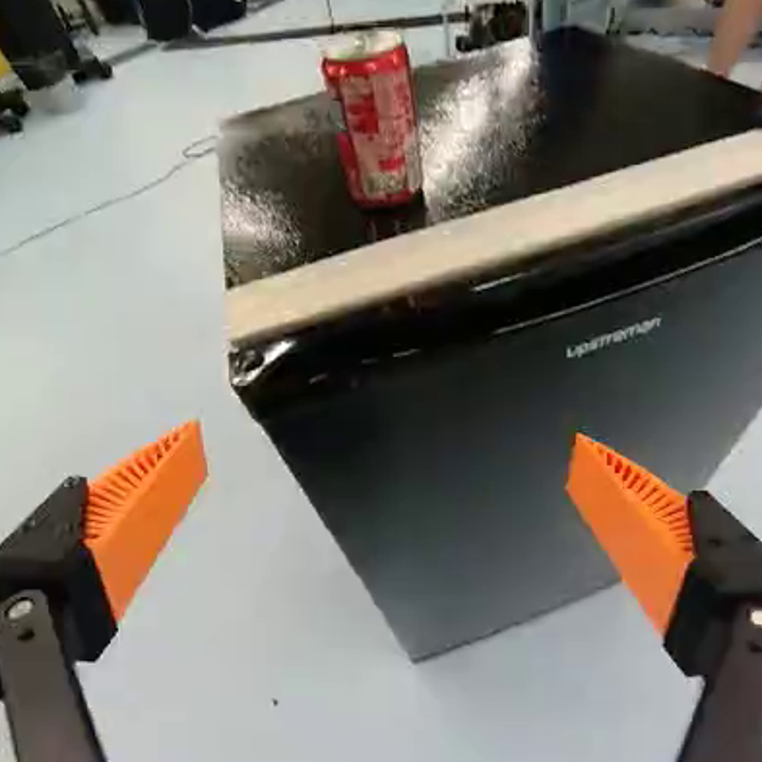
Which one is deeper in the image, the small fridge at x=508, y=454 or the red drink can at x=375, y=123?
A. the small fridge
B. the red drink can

A. the small fridge

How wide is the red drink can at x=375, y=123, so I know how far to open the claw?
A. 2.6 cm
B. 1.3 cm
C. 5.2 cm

C. 5.2 cm

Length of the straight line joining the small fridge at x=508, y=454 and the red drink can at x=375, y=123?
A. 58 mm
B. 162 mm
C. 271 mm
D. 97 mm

C. 271 mm

